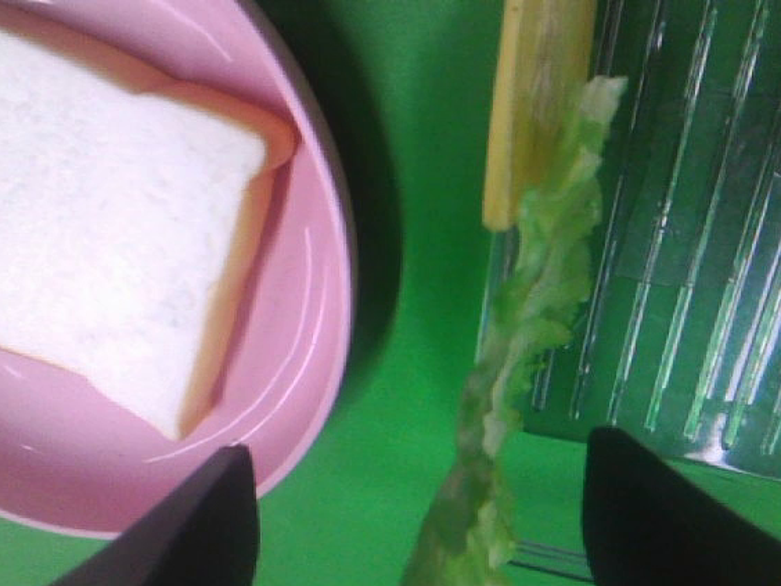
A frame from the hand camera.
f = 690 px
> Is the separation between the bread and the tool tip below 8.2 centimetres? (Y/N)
N
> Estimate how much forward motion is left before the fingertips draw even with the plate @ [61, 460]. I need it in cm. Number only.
11.6
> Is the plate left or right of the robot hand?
left
